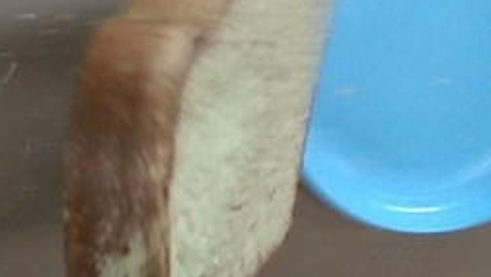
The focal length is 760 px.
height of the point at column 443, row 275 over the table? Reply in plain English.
Relative to the table, the height of the point at column 443, row 275 is 0.0 centimetres.

